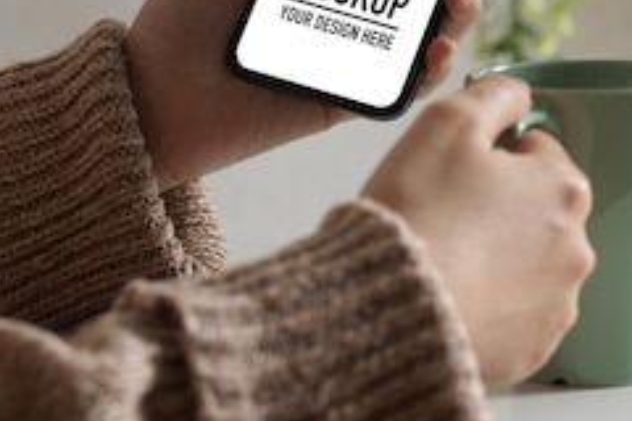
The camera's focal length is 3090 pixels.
The green ceramic mug sits 3.6 ft from the camera.
Between pixel [172, 164] and the green ceramic mug located at [630, 201], the distance is 0.7 ft.
The distance separating pixel [398, 40] and pixel [104, 174] is roughly 0.4 ft.
